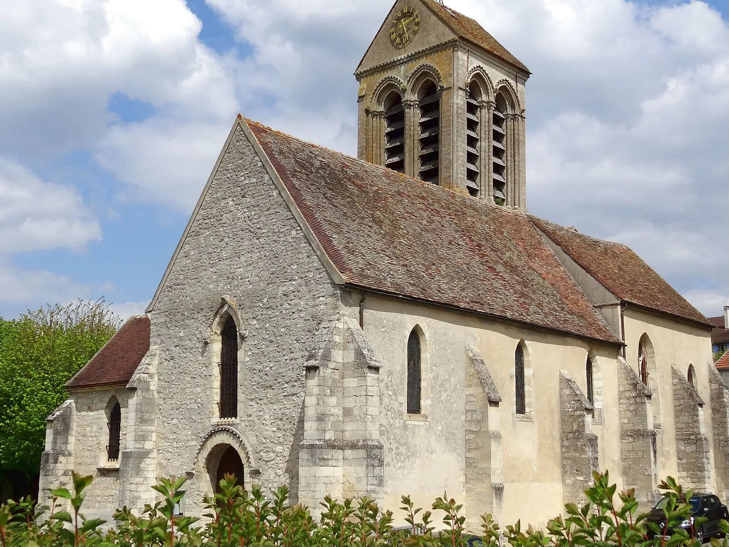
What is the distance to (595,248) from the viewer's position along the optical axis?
32512 millimetres

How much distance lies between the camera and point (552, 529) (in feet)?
17.5

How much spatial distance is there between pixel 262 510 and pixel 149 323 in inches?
845

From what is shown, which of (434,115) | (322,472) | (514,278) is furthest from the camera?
(434,115)

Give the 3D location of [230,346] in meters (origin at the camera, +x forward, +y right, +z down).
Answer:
(21.06, -3.25, 1.76)

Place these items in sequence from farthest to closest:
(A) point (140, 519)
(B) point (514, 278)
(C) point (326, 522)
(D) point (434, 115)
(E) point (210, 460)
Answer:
(D) point (434, 115) → (B) point (514, 278) → (E) point (210, 460) → (C) point (326, 522) → (A) point (140, 519)

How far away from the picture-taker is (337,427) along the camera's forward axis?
58.3 ft

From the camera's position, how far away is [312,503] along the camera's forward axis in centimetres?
1718

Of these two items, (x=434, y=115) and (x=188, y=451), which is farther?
(x=434, y=115)

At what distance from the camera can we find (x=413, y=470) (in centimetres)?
1905

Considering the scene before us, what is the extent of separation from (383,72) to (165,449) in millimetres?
17343

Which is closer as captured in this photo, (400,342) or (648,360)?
(400,342)

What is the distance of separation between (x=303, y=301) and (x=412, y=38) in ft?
53.1

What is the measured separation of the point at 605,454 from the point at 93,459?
593 inches

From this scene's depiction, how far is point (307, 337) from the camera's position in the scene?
749 inches

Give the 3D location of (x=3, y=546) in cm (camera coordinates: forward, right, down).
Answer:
(458, -188, 142)

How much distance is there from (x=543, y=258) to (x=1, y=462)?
73.2 feet

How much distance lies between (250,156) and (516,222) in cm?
1176

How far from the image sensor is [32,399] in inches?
1275

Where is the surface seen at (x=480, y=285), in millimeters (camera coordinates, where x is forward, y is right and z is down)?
(22727, 3072, 319)

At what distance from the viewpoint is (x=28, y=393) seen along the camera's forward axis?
32.5m

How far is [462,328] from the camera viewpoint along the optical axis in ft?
69.2

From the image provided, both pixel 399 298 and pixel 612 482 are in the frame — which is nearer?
pixel 399 298
